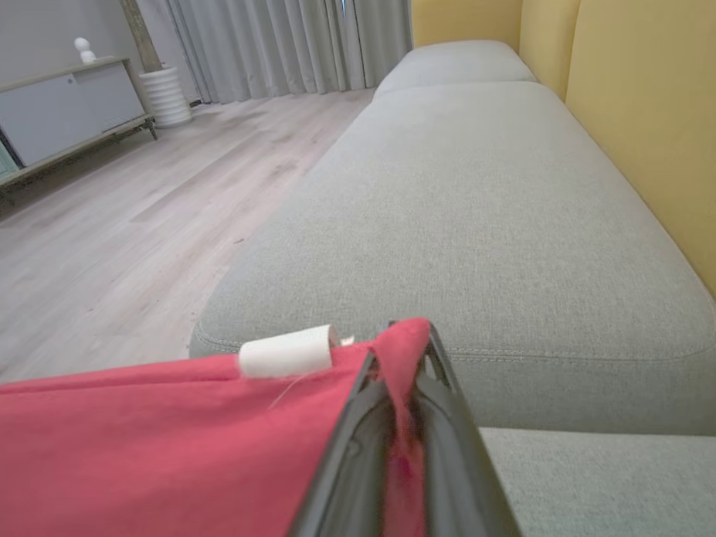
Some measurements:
**Question:** How far is it from point <695, 378> over to the low cabinet at <0, 131>? [cm] Leave out the unit.
**Answer:** 252.5

**Question:** How far does point <448, 258> lie from the point of view of this shot? [cm] Leave out the unit.
**Answer:** 39.5

**Question:** How much distance separates the camera from point <695, 378>? [cm] Leave out the unit.
**Answer:** 28.0

